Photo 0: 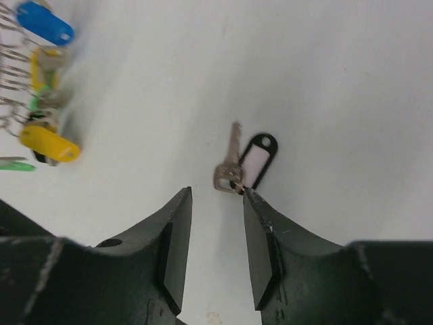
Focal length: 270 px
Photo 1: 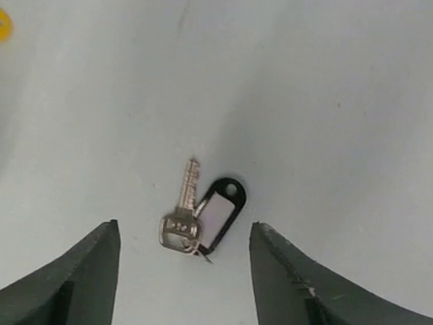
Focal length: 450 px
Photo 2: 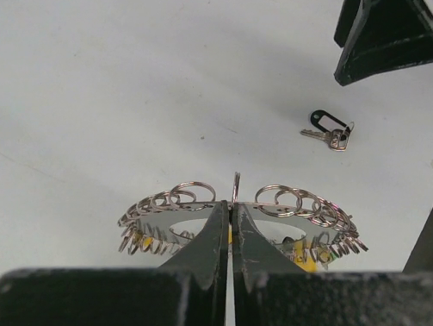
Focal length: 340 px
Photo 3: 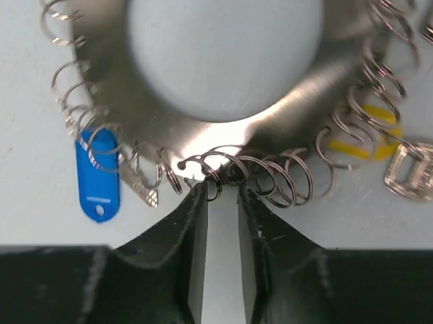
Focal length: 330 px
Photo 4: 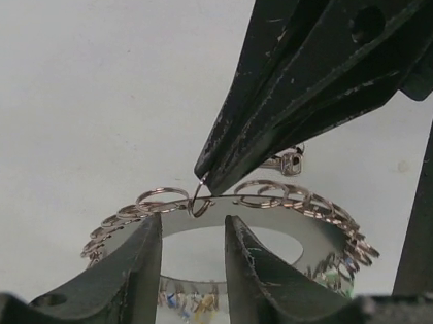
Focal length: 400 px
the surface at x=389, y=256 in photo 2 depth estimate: 32.2 cm
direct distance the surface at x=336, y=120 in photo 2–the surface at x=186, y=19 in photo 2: 25.1 cm
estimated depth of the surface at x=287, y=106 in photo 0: 19.1 cm
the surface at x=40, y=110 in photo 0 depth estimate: 22.4 cm
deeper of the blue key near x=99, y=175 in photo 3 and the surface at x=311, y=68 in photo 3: the blue key near x=99, y=175 in photo 3
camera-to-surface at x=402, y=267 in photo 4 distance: 34.5 cm
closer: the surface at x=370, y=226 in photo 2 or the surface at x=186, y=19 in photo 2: the surface at x=370, y=226 in photo 2
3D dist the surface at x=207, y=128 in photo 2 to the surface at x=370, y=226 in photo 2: 21.1 cm
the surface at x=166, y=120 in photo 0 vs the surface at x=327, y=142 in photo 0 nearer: the surface at x=327, y=142 in photo 0
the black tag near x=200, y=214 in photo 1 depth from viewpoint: 26.6 cm
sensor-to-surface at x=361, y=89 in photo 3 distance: 13.9 cm
